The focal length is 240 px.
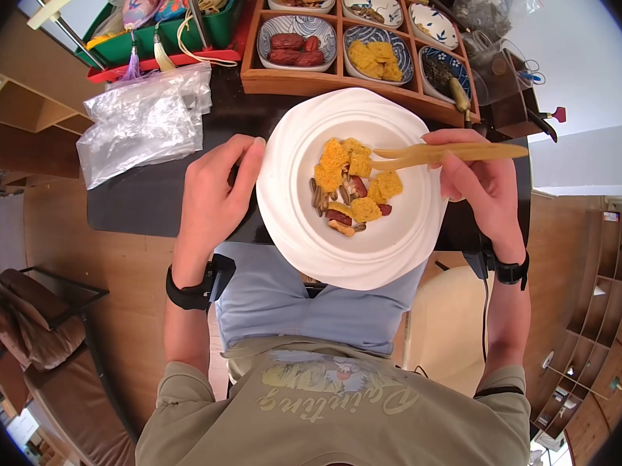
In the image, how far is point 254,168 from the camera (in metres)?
0.214

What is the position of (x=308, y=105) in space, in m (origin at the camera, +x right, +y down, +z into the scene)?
(-0.003, -0.133, 0.225)

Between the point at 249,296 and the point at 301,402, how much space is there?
0.261m

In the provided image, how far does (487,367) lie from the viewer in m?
0.263

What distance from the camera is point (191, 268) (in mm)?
235

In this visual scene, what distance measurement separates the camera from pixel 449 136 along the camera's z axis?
0.584 ft

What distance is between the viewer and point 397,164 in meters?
0.234

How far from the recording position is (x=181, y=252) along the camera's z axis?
231 mm

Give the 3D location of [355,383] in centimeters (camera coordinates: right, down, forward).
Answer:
(5.9, 20.1, 26.9)

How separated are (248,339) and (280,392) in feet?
0.650

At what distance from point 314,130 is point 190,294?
234mm

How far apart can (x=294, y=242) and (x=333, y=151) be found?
0.353ft

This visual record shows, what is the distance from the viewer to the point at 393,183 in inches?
10.66

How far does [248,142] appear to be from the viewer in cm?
20.9

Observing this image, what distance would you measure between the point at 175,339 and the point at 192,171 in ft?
0.779

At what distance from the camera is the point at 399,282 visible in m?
0.448

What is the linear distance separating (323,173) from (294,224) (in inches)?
2.69

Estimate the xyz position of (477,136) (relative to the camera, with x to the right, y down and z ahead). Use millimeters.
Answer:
(150, -86, 165)
